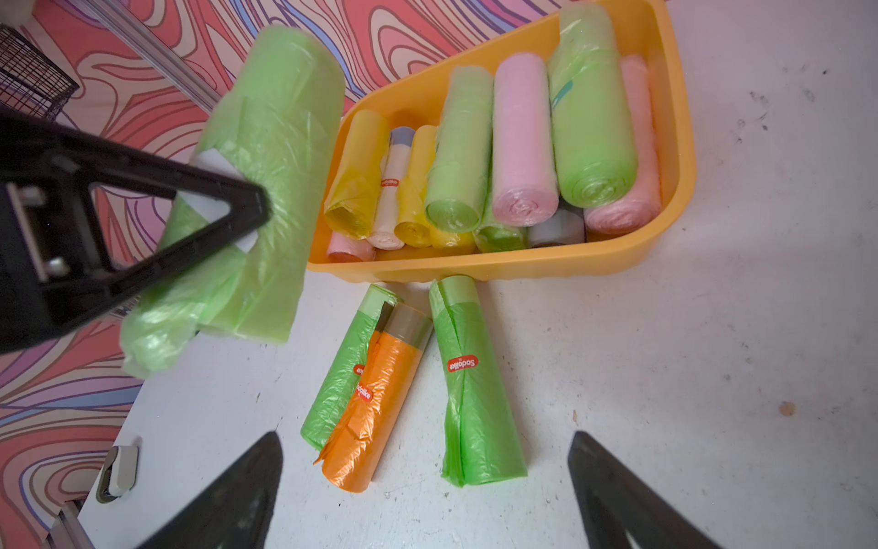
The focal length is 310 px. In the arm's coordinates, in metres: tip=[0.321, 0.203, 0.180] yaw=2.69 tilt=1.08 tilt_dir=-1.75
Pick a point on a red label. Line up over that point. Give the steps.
Red label: at (461, 363)
Where the gripper would land: (523, 465)
Error right in the picture ≈ -0.034 m
Error up in the picture ≈ 0.063 m
Picture right, in the arm's axes = (cos(yaw), sin(yaw)) = (cos(2.69), sin(2.69)) = (-0.900, 0.436)
Picture up, in the arm's axes = (-sin(yaw), cos(yaw)) = (-0.436, -0.900)
Move = error right × picture right + error up × picture up = -0.034 × (-0.900, 0.436) + 0.063 × (-0.436, -0.900) = (0.003, -0.072) m
New position = tip + move = (0.321, 0.203) + (0.003, -0.072) = (0.324, 0.131) m
Distance to move = √(0.003² + (-0.072)²) = 0.072 m
Lined up before moving (within 0.02 m)? 0.072 ≥ 0.02, so no
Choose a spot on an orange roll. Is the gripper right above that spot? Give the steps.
Orange roll: at (352, 452)
Where the gripper would land: (523, 465)
Error right in the picture ≈ -0.136 m
Error up in the picture ≈ 0.008 m
Picture right, in the arm's axes = (cos(yaw), sin(yaw)) = (cos(2.69), sin(2.69)) = (-0.900, 0.436)
Picture up, in the arm's axes = (-sin(yaw), cos(yaw)) = (-0.436, -0.900)
Move = error right × picture right + error up × picture up = -0.136 × (-0.900, 0.436) + 0.008 × (-0.436, -0.900) = (0.119, -0.066) m
New position = tip + move = (0.321, 0.203) + (0.119, -0.066) = (0.440, 0.137) m
Distance to move = √(0.119² + (-0.066)²) = 0.136 m
Lined up (within 0.02 m)? 0.136 ≥ 0.02, so no
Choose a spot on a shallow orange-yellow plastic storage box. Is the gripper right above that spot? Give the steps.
Shallow orange-yellow plastic storage box: at (409, 101)
Where the gripper would land: (523, 465)
Error right in the picture ≈ -0.077 m
Error up in the picture ≈ 0.384 m
Picture right, in the arm's axes = (cos(yaw), sin(yaw)) = (cos(2.69), sin(2.69)) = (-0.900, 0.436)
Picture up, in the arm's axes = (-sin(yaw), cos(yaw)) = (-0.436, -0.900)
Move = error right × picture right + error up × picture up = -0.077 × (-0.900, 0.436) + 0.384 × (-0.436, -0.900) = (-0.098, -0.379) m
New position = tip + move = (0.321, 0.203) + (-0.098, -0.379) = (0.223, -0.176) m
Distance to move = √((-0.098)² + (-0.379)²) = 0.391 m
Lined up (within 0.02 m)? 0.391 ≥ 0.02, so no
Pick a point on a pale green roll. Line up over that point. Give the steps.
Pale green roll: at (458, 172)
Where the gripper would land: (523, 465)
Error right in the picture ≈ -0.005 m
Error up in the picture ≈ 0.184 m
Picture right, in the arm's axes = (cos(yaw), sin(yaw)) = (cos(2.69), sin(2.69)) = (-0.900, 0.436)
Picture up, in the arm's axes = (-sin(yaw), cos(yaw)) = (-0.436, -0.900)
Move = error right × picture right + error up × picture up = -0.005 × (-0.900, 0.436) + 0.184 × (-0.436, -0.900) = (-0.076, -0.168) m
New position = tip + move = (0.321, 0.203) + (-0.076, -0.168) = (0.245, 0.035) m
Distance to move = √((-0.076)² + (-0.168)²) = 0.184 m
Lined up before moving (within 0.02 m)? 0.184 ≥ 0.02, so no
